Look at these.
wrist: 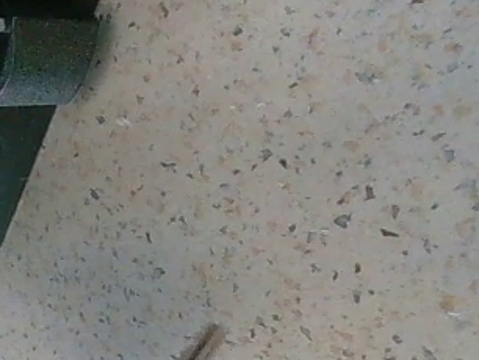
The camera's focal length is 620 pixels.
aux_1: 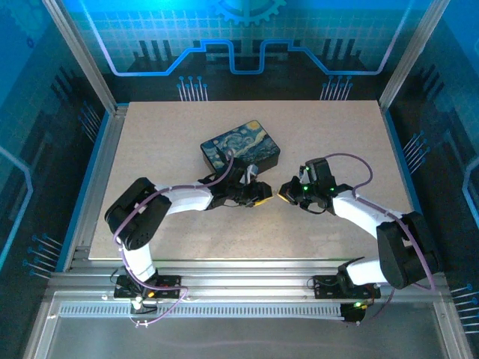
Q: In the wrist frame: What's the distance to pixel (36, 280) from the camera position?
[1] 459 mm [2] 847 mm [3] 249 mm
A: 3
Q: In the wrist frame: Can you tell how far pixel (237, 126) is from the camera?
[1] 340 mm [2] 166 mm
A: 2
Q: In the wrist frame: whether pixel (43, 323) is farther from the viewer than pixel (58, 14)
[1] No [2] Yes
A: 2
